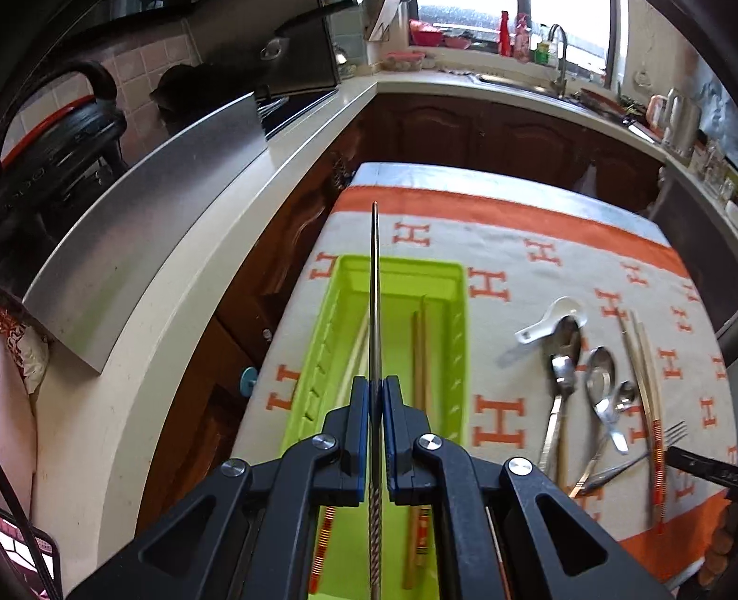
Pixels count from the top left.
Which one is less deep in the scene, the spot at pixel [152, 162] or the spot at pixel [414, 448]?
the spot at pixel [414, 448]
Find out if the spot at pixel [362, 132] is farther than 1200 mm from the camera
no
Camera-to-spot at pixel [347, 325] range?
273 mm
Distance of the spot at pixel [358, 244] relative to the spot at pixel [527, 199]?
303 mm
